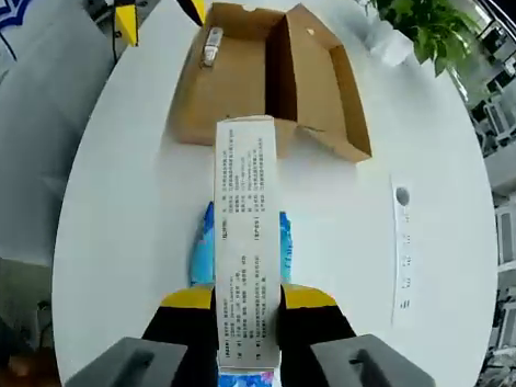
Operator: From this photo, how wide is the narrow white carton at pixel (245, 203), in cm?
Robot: Roughly 3 cm
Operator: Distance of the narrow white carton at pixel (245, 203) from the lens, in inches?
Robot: Roughly 4 in
